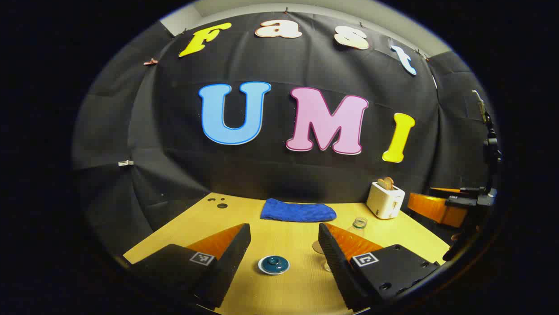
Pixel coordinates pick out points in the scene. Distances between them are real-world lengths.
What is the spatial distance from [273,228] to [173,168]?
0.659 meters

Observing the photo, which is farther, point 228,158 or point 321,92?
point 228,158

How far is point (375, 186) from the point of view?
60.2cm

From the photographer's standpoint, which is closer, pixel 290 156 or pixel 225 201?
pixel 290 156

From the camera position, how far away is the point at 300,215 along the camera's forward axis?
59.3 cm

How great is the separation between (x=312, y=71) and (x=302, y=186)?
0.631 m

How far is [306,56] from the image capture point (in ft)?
1.648

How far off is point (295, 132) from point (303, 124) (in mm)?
54

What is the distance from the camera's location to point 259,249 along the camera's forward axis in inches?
14.91

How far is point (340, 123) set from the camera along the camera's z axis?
22.92 inches

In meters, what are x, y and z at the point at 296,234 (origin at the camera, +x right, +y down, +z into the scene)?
(0.066, 0.338, 0.479)

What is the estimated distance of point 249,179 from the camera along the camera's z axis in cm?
70.2

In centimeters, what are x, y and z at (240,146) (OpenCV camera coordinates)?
(-18.2, -5.6, 64.1)

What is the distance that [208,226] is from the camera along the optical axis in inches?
18.62

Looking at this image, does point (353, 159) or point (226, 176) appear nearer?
point (353, 159)

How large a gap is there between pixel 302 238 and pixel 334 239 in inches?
17.13

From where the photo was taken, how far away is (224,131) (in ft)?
1.983
